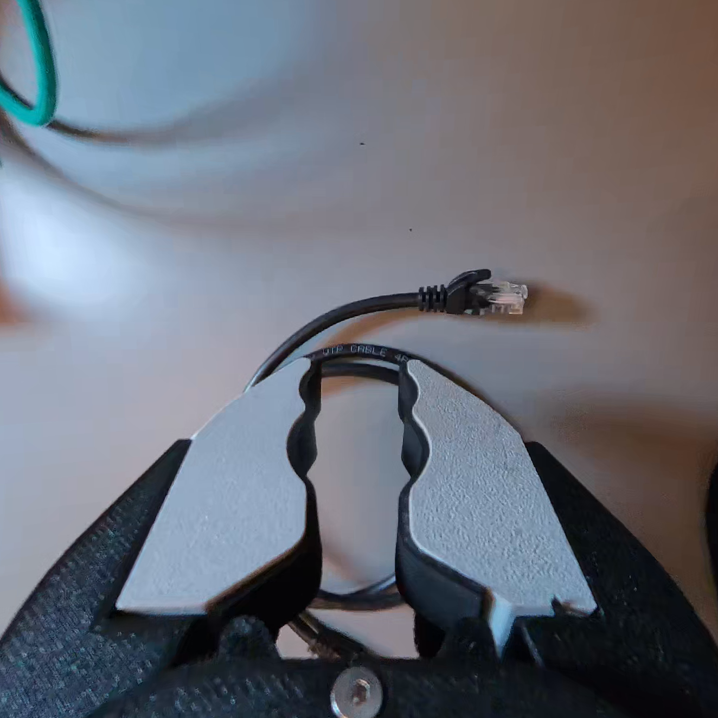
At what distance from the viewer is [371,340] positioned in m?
0.187

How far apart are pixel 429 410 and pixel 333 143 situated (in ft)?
0.435

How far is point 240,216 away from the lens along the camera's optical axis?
7.59 inches

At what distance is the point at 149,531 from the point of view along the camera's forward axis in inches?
2.81

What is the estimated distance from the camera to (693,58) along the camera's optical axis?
0.553 feet

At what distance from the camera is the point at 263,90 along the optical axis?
190 mm

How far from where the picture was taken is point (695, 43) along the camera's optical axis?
0.168 metres

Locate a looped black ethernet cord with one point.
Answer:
[330,321]

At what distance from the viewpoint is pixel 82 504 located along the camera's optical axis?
207mm

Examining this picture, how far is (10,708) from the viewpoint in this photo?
0.159 ft

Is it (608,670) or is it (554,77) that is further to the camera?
(554,77)

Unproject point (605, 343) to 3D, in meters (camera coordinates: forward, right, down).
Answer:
(0.175, 0.098, -0.005)

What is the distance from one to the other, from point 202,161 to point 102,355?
97mm

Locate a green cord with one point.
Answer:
[39, 44]

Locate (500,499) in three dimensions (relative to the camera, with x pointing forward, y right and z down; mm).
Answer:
(78, 26, 26)

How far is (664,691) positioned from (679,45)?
0.210 metres
